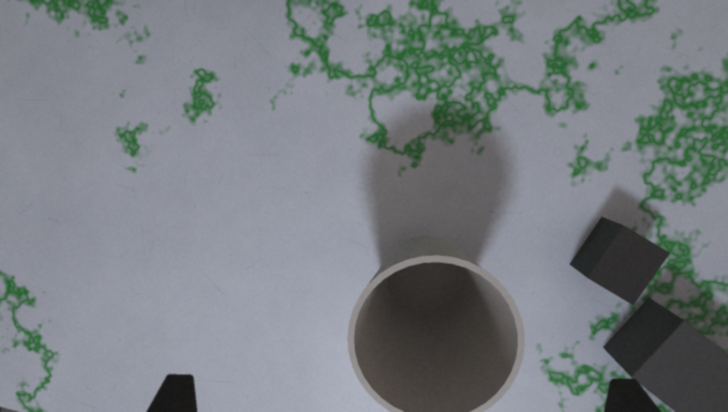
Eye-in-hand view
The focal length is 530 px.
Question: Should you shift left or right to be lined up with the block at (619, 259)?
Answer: Right.

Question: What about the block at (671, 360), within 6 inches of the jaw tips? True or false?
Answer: False.

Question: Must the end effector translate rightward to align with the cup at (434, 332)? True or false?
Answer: True.

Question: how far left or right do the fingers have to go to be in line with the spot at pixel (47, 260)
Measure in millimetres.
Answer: Left by 225 millimetres.

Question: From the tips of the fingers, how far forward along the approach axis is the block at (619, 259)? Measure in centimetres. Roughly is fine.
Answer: About 17 centimetres.

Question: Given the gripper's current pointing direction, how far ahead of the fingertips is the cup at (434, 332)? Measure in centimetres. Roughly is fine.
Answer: About 17 centimetres.

